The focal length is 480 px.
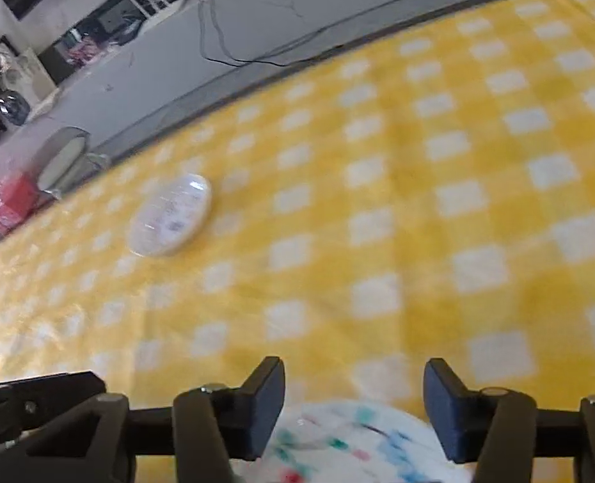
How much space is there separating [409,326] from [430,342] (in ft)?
0.06

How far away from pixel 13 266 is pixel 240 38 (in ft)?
4.18

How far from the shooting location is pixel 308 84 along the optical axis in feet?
1.65

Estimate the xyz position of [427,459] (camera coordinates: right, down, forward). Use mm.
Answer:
(57, 99, 196)

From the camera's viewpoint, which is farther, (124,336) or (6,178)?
(6,178)

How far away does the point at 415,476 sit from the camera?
0.20 metres

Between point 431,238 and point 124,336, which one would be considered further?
point 124,336

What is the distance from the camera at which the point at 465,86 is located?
0.37 m

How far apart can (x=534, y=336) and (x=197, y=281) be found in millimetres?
263

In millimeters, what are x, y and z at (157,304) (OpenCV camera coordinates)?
(-121, 53, 398)

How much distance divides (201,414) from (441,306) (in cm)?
20.4

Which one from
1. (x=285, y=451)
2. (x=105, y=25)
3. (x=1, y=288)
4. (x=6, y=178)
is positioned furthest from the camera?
(x=6, y=178)

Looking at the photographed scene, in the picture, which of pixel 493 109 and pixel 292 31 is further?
pixel 292 31

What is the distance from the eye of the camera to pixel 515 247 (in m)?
0.26

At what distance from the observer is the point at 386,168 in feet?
1.17

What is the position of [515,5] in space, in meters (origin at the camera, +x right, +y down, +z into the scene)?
(0.219, -0.250, 0.419)

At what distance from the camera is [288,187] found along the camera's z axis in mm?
402

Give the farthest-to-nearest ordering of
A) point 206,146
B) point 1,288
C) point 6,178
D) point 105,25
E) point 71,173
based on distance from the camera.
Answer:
point 6,178 → point 105,25 → point 71,173 → point 1,288 → point 206,146

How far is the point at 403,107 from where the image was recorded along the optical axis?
393 millimetres

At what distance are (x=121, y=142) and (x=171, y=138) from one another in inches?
57.06

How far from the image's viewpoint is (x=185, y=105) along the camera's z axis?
175.9 centimetres

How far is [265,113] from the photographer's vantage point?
50.6cm

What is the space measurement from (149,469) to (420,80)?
0.39 metres
